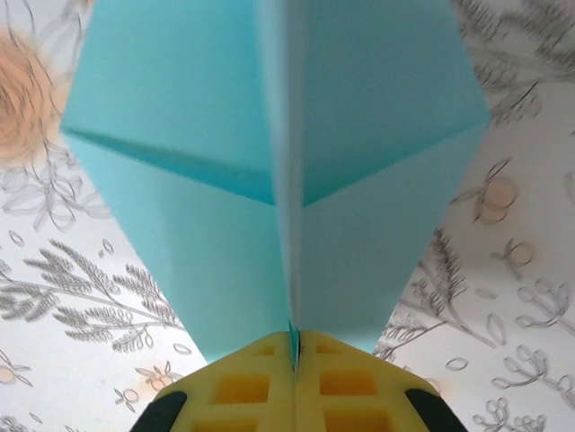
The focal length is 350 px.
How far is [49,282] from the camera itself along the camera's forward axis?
0.13m

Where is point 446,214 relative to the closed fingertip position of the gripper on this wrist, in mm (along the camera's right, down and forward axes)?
(46, -36, 13)

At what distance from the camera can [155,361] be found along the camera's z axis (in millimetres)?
128

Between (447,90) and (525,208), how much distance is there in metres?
0.05

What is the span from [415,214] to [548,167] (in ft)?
0.16

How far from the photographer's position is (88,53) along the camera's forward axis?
0.07 meters

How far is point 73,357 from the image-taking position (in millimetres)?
132

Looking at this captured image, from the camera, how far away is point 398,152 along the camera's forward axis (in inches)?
2.98

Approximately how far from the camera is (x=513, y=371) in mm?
115

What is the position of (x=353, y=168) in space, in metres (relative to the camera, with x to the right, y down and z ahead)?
(0.014, -0.010, 0.075)

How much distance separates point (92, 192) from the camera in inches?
4.60

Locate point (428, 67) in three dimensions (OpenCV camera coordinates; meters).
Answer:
(0.030, -0.032, 0.075)

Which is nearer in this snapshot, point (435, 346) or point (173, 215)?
point (173, 215)

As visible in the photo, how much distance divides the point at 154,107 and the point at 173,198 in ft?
0.06

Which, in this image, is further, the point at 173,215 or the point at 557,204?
the point at 557,204

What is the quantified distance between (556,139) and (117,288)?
0.15 m

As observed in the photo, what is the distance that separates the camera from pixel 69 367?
13.3 cm

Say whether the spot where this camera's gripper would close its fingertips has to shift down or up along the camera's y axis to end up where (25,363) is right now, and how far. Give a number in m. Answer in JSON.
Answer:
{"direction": "down", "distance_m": 0.022}

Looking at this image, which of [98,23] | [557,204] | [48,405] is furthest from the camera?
[48,405]

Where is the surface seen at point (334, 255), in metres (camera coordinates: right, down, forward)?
(0.011, 0.009, 0.084)

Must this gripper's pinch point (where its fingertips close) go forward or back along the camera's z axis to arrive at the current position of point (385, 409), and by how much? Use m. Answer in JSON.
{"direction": "back", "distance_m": 0.035}

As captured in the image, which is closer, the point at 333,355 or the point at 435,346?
the point at 333,355

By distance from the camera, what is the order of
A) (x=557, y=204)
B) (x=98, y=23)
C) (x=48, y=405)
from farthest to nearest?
(x=48, y=405) > (x=557, y=204) > (x=98, y=23)

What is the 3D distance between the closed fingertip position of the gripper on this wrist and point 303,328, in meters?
0.006

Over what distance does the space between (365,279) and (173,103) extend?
0.200 ft

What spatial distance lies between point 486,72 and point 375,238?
5.8cm

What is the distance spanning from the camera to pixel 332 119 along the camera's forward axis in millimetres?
74
